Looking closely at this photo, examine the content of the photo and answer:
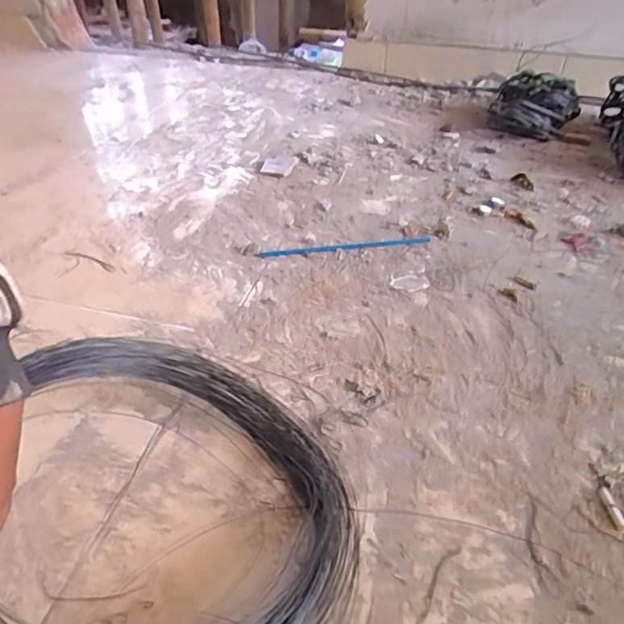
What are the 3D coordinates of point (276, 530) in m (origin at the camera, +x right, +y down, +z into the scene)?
(-0.029, 0.184, 0.455)

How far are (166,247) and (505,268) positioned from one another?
1.651 feet

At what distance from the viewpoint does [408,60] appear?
1.540 meters

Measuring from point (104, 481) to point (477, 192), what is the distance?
2.549 ft

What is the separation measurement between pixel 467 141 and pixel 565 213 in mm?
364

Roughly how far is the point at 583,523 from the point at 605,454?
0.086 metres

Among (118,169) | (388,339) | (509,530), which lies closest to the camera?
(509,530)

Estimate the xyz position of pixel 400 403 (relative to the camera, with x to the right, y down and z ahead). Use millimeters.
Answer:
(93, 97, 573)

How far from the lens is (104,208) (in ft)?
3.040

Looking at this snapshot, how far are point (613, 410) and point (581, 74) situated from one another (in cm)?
109.6

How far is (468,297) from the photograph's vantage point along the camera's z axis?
72.2cm

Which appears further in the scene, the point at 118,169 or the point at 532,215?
the point at 118,169

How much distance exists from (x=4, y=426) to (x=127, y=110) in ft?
4.010

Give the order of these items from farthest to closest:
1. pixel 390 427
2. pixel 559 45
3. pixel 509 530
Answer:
pixel 559 45 > pixel 390 427 > pixel 509 530

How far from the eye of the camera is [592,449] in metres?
0.520

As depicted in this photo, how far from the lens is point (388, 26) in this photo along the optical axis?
5.085 ft

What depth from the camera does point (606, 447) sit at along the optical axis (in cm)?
52.1

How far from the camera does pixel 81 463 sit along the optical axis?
51.0cm

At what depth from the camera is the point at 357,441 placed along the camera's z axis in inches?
21.04

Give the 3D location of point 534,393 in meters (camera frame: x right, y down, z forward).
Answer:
(0.239, 0.088, 0.582)

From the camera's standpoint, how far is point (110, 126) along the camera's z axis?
4.055ft

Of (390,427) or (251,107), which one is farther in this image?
(251,107)

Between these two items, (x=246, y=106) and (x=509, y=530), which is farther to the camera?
(x=246, y=106)
